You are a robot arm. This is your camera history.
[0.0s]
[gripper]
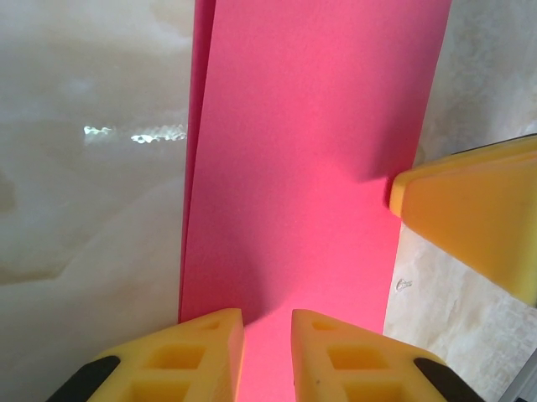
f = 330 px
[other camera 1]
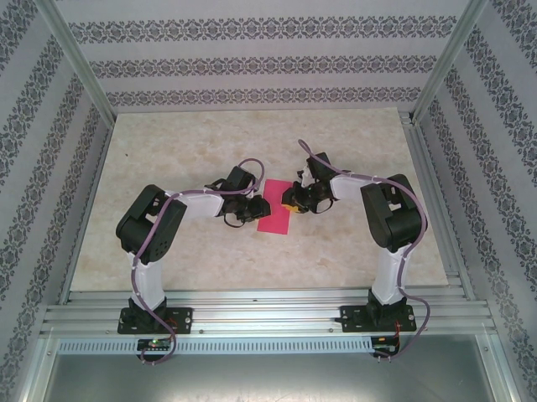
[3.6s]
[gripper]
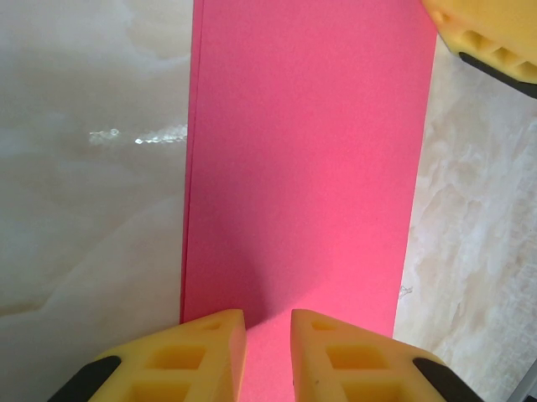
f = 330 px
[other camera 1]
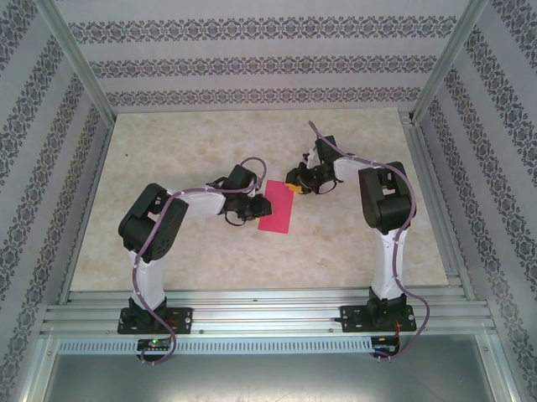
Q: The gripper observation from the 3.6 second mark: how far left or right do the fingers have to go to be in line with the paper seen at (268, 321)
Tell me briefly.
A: About 0.1 centimeters right, I think.
